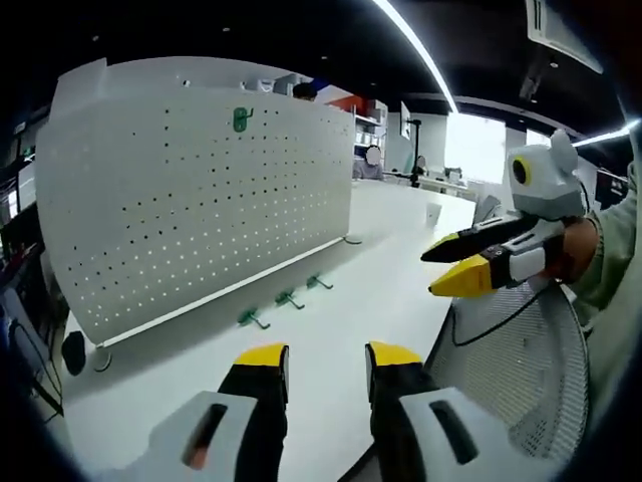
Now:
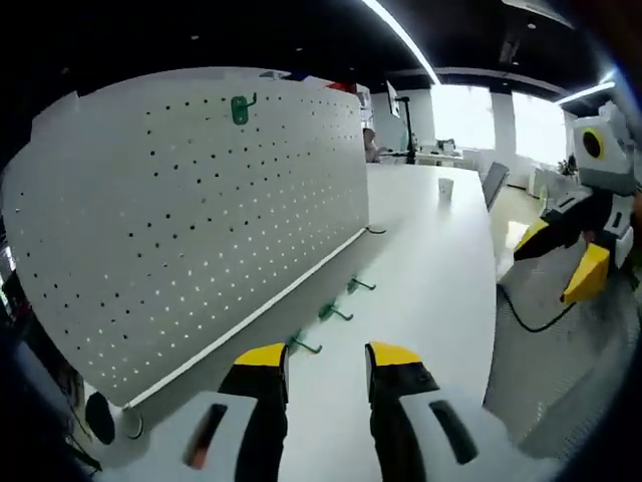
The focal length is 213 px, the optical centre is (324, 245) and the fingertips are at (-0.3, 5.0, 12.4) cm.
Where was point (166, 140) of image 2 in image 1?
[174, 135]
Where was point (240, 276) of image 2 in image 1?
[217, 256]
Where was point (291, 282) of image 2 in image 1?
[262, 270]
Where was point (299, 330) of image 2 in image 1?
[255, 308]
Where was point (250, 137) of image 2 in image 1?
[245, 143]
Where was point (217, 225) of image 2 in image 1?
[205, 210]
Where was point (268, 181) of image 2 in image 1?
[255, 181]
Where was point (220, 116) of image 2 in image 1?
[223, 123]
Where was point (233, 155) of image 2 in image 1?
[229, 155]
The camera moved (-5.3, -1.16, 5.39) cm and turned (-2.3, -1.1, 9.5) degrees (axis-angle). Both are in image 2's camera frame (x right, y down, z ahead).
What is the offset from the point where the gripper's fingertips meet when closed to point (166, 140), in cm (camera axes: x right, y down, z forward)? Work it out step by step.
Same point in image 1: (174, 135)
Lens distortion: too large to triangulate
Depth ≈ 16.8 cm
Right of the camera ≈ -17.9 cm
Down from the camera ≈ -11.9 cm
Offset = (right, down, depth) − fingertips = (-17.9, -11.9, 16.8) − (-0.3, 5.0, 12.4) = (-17.6, -16.9, 4.4) cm
Would the fingertips close on that exact spot? no
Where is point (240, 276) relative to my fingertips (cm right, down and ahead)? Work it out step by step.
Same point in image 1: (217, 256)
Lens distortion: too large to triangulate
Depth ≈ 29.3 cm
Right of the camera ≈ -12.4 cm
Down from the camera ≈ 4.6 cm
Offset = (right, down, depth) − fingertips = (-12.4, 4.6, 29.3) − (-0.3, 5.0, 12.4) = (-12.1, -0.4, 16.9) cm
Would the fingertips close on that exact spot? no
